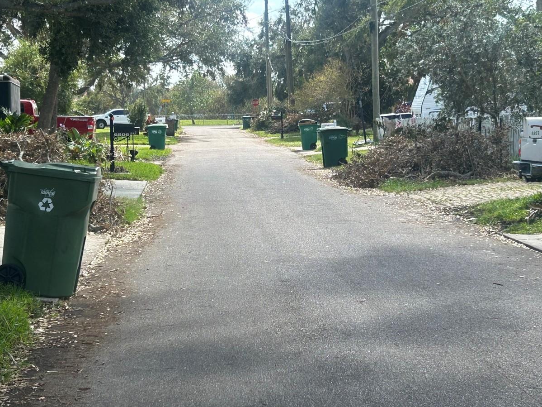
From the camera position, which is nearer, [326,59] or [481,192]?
[481,192]

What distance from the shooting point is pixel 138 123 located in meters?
48.7

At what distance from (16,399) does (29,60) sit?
3033 cm

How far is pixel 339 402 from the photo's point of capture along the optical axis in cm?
466

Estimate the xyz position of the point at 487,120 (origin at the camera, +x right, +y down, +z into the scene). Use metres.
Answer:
(5.78, -2.23, 20.12)

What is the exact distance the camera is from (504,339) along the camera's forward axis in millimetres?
5829

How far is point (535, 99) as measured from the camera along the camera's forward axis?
63.7ft

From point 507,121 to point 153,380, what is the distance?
16.7 m

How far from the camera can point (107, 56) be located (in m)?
18.4

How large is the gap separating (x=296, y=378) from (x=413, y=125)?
16.3 m

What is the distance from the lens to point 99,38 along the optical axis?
16984mm

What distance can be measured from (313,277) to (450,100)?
42.5 feet

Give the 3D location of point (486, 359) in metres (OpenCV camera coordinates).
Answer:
(1.54, 1.11, 5.39)

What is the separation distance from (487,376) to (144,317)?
10.2 ft

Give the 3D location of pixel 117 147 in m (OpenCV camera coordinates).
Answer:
(-5.66, -2.07, 27.78)

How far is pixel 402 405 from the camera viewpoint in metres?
4.59

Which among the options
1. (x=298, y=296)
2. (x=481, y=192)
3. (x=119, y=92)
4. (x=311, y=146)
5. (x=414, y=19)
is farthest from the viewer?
(x=119, y=92)

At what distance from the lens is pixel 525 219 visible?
36.4 feet

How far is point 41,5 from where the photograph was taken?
14.3 m

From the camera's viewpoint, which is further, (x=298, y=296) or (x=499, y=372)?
(x=298, y=296)

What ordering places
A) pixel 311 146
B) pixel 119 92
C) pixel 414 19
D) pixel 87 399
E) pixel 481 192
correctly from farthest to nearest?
pixel 119 92 → pixel 414 19 → pixel 311 146 → pixel 481 192 → pixel 87 399

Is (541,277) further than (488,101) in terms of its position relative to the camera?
No

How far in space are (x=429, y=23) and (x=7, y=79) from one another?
11436 millimetres
